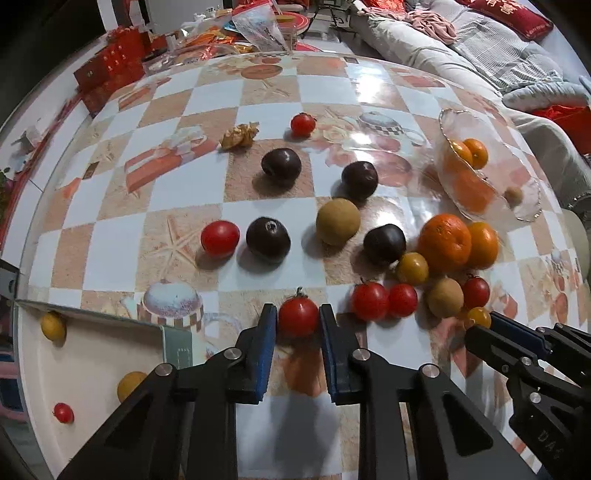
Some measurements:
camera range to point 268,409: 11 centimetres.
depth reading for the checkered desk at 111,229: 14 centimetres.
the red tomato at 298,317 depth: 11 centimetres.
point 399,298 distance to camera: 12 centimetres.
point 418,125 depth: 20 centimetres.
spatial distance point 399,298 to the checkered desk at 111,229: 22 centimetres.
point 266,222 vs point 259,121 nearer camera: Point 266,222.
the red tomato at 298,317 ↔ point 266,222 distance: 5 centimetres.
